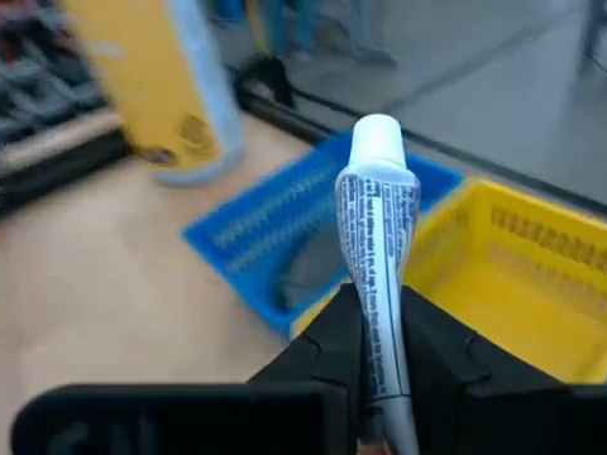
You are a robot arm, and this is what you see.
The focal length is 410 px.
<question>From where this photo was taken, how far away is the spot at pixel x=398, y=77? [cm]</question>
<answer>272.5 cm</answer>
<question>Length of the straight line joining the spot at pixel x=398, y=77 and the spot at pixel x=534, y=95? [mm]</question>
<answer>848 mm</answer>
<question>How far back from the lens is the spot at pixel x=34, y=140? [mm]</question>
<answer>547 mm</answer>
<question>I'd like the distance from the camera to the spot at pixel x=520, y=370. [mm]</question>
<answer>60 mm</answer>
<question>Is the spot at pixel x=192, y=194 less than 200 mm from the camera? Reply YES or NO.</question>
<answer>NO</answer>
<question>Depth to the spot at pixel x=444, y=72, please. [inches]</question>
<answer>105.5 in</answer>
